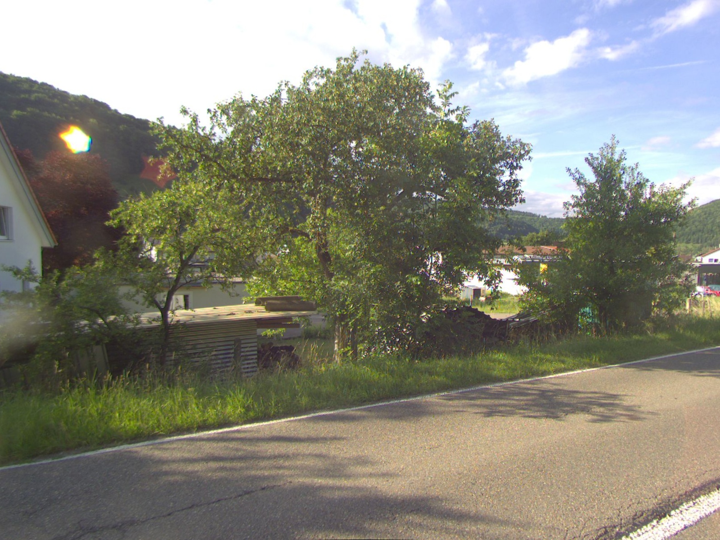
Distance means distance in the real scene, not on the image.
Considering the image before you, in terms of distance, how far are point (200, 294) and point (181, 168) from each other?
7290 mm

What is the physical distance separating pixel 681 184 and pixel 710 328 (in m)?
3.63

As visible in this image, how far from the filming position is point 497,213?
12745 mm

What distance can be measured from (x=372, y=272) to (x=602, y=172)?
27.6 feet

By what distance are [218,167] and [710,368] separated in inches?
389

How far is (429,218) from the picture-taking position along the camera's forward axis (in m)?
8.41

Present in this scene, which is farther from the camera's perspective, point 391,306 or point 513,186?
point 513,186

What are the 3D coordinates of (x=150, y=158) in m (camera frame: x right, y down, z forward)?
(-4.13, -2.13, 8.87)

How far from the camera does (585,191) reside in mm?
13004

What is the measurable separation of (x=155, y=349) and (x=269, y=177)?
469 centimetres

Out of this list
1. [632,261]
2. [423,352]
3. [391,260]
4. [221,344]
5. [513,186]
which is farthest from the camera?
[632,261]

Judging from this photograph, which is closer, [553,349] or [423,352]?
[553,349]

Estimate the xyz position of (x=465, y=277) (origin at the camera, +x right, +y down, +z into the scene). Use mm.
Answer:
(1963, 140, 8198)

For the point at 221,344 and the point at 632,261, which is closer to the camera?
the point at 221,344

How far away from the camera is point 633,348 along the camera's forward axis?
28.1ft

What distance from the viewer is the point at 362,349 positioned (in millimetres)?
8641

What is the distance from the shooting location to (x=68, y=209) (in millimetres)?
26267

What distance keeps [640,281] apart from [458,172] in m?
5.79

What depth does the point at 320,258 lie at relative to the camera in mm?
11771

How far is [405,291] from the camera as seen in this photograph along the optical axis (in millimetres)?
8265

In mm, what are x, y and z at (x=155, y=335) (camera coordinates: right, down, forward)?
(-3366, 1031, 7330)

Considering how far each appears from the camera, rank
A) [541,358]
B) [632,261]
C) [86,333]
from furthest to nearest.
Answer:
[632,261]
[541,358]
[86,333]

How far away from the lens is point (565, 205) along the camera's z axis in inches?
482
